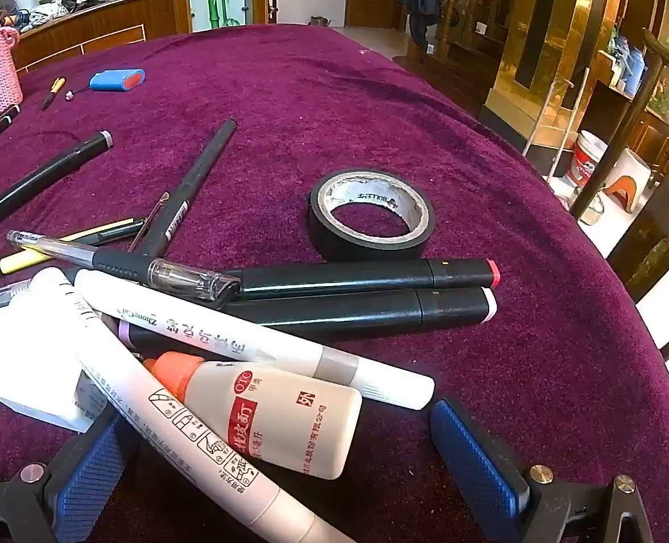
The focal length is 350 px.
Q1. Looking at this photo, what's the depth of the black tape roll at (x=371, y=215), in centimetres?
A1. The black tape roll at (x=371, y=215) is at a depth of 18.2 cm.

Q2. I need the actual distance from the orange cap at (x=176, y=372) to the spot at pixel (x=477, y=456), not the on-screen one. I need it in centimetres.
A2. The orange cap at (x=176, y=372) and the spot at pixel (x=477, y=456) sit about 9.0 cm from each other.

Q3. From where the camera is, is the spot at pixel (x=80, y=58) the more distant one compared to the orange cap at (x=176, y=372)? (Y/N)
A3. Y

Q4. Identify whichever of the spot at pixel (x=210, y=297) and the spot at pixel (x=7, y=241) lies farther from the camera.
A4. For the spot at pixel (x=210, y=297) versus the spot at pixel (x=7, y=241), the deeper object is the spot at pixel (x=7, y=241).

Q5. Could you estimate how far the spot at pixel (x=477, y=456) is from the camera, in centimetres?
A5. The estimated depth of the spot at pixel (x=477, y=456) from the camera is 7.9 cm.

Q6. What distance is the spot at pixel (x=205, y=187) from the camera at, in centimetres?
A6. The spot at pixel (x=205, y=187) appears at a camera distance of 18.5 cm.

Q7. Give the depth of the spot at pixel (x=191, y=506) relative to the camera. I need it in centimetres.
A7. The spot at pixel (x=191, y=506) sits 8.5 cm from the camera.

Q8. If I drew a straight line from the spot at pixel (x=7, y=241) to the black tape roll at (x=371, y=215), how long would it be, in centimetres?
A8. Going straight from the spot at pixel (x=7, y=241) to the black tape roll at (x=371, y=215) covers 22.2 cm.

